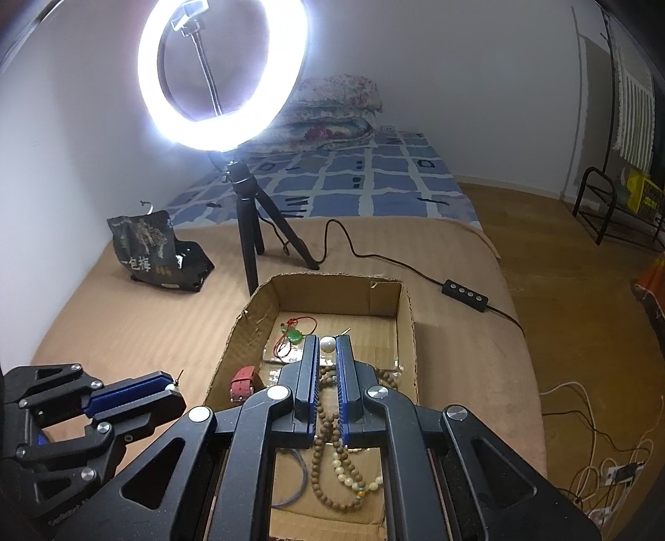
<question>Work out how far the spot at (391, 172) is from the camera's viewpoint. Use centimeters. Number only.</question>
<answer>72.5</answer>
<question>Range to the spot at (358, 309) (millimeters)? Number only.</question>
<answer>312</answer>
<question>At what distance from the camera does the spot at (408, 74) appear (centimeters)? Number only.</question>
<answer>100.2</answer>
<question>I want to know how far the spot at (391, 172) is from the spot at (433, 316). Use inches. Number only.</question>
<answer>22.1</answer>
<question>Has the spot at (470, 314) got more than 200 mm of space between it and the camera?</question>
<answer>yep</answer>
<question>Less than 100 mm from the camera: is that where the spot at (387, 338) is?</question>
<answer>nope</answer>
